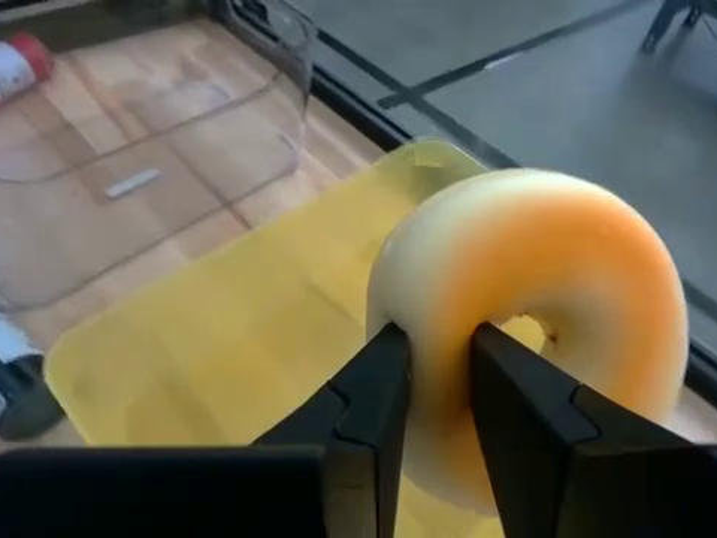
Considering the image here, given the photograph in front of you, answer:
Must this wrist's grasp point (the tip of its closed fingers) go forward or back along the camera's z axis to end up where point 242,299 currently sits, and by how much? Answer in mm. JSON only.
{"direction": "forward", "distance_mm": 177}

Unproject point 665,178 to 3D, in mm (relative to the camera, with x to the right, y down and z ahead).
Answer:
(1240, -365, 1850)

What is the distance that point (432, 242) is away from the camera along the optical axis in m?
0.10

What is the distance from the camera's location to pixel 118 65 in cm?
45.2

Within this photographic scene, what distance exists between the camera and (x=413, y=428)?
0.333 ft

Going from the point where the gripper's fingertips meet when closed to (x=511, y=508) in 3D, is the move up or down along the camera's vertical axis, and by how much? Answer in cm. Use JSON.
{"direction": "down", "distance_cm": 2.2}

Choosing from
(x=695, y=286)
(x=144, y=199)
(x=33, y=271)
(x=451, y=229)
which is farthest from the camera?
(x=695, y=286)

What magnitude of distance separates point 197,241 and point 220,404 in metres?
0.12

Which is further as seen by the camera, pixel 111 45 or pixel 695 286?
pixel 695 286

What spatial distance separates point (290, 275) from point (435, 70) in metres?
2.10

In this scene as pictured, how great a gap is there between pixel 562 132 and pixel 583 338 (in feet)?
6.94

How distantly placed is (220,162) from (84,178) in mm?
94

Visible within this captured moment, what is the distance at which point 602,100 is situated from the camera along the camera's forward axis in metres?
2.15

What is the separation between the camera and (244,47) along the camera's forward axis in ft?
1.60

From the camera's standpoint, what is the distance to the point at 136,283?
312 millimetres

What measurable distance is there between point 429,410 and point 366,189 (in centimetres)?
22.0

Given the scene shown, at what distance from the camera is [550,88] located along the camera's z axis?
7.118ft

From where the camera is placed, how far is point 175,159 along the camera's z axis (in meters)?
0.38

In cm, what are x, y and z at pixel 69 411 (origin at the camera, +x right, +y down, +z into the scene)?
(-11.1, 5.5, 19.7)

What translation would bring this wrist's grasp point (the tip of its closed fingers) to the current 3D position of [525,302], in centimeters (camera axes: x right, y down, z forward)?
(1.7, -1.0, -0.2)

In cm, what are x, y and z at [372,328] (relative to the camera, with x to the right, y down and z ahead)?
(0.4, 1.3, 11.2)

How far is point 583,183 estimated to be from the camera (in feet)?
0.36

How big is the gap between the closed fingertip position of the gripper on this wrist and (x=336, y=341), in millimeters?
194

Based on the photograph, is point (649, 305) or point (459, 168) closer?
point (649, 305)

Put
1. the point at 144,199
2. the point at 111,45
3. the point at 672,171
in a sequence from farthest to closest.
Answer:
1. the point at 672,171
2. the point at 111,45
3. the point at 144,199

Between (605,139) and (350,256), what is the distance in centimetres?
201.9
